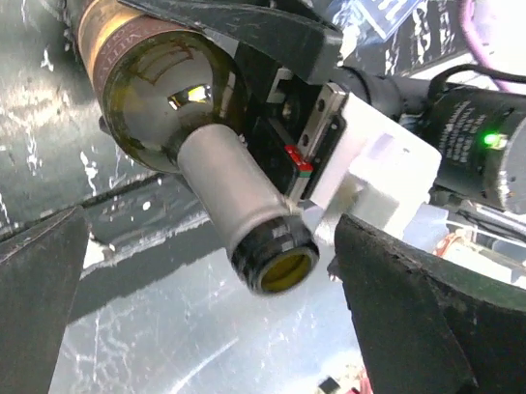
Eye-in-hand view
Operator: How far in front of the tool tip does the wine bottle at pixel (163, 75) sit along the approach axis, ignoring sideways offset? (Unit: centimeters)
Robot: 7.4 cm
Operator: Compute the lateral displacement of the wine bottle from the center of the fingertips. (Unit: centimeters)
Robot: 2.1 cm left
